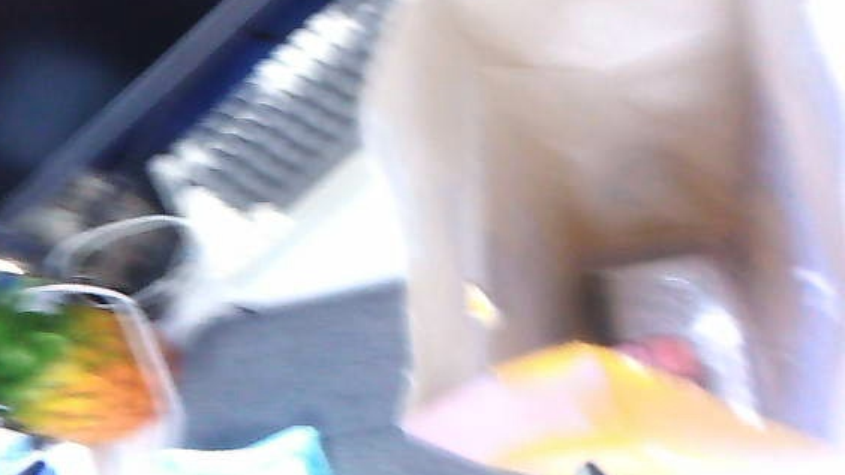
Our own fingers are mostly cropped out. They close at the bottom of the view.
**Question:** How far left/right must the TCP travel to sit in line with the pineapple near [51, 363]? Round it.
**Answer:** 21 cm left

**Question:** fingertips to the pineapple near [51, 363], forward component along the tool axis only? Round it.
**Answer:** 28 cm

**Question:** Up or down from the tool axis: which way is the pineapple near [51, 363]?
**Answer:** down

